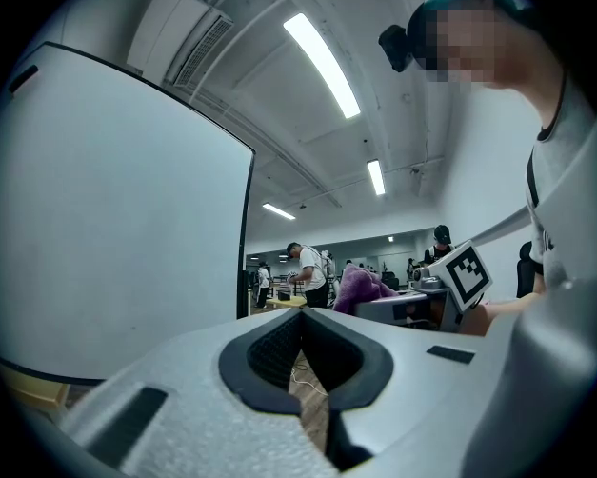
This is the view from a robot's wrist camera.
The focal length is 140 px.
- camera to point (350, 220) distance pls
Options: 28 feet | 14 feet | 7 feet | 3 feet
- 14 feet
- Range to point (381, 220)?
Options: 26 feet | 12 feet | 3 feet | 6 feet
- 12 feet
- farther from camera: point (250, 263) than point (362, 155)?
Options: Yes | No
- Yes
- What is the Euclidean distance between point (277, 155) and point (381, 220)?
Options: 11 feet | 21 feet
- 11 feet
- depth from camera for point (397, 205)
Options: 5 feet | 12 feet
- 12 feet
